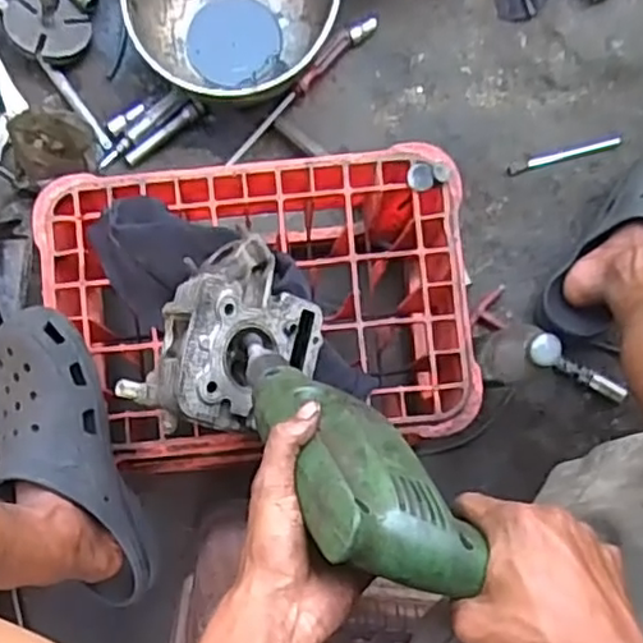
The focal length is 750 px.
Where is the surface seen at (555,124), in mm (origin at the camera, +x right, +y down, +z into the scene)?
(299, -245, 1068)

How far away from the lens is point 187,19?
1.047 m

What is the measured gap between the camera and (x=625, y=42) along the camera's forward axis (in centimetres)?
107.8

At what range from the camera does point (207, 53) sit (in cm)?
104.6

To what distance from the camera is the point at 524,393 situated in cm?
96.7

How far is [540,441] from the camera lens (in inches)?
37.70

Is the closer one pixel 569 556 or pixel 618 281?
pixel 569 556

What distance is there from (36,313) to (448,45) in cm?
69.6

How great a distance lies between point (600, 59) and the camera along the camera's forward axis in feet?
3.551

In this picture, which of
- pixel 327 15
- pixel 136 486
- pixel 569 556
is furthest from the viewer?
pixel 327 15

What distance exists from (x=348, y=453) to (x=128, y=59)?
0.784 metres

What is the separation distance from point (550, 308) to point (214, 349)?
0.529 metres

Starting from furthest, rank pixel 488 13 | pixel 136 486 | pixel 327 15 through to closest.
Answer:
1. pixel 488 13
2. pixel 327 15
3. pixel 136 486

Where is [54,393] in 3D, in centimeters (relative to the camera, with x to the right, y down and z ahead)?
(-22.9, 6.2, 62.8)

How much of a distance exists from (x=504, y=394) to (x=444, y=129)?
0.354 meters

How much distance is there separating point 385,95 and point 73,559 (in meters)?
0.736

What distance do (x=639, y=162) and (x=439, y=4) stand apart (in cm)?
33.6

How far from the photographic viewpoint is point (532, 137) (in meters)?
1.062

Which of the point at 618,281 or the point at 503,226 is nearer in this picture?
the point at 618,281

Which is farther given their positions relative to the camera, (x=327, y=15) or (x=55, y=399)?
(x=327, y=15)

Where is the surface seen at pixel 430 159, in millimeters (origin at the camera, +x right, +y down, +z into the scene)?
(99, -146, 757)

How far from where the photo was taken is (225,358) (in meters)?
0.594

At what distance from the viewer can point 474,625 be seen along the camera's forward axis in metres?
0.372
